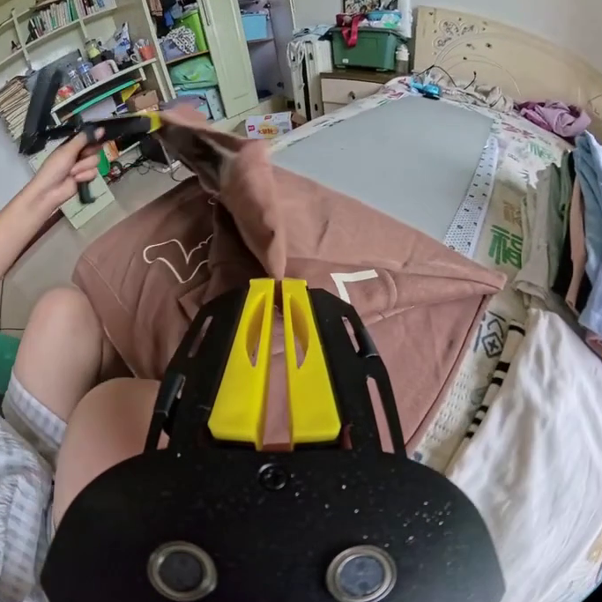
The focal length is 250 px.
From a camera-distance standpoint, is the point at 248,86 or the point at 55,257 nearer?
the point at 55,257

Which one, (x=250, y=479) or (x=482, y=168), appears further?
(x=482, y=168)

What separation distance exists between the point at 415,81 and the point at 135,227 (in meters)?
1.937

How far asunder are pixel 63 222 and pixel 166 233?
2.571 meters

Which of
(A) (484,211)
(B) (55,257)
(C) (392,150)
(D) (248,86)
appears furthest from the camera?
(D) (248,86)

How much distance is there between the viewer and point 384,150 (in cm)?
62.4

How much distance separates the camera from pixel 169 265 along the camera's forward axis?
0.366 m

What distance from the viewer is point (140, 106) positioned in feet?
4.778

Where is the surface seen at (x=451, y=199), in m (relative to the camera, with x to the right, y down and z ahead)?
(0.344, -0.219, 0.475)

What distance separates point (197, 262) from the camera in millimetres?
361

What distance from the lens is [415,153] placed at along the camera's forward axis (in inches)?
23.90

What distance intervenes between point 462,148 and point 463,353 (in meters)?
0.736

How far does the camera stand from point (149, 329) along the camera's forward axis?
0.317 meters

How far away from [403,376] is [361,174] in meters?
0.474

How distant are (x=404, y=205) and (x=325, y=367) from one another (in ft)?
1.611

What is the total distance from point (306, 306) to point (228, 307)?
0.032 metres

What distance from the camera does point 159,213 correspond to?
1.493ft

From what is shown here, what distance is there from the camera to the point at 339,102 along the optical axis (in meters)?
1.594

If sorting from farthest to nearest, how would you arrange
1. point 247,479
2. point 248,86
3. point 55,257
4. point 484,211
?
point 248,86 → point 55,257 → point 484,211 → point 247,479

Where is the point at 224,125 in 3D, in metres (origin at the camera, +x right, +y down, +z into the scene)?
(-0.778, -1.840, 2.120)

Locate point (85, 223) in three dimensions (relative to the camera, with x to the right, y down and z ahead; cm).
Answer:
(-192.7, -67.5, 162.6)

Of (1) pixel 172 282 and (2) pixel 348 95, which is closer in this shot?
(1) pixel 172 282

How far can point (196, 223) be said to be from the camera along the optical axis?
16.47 inches
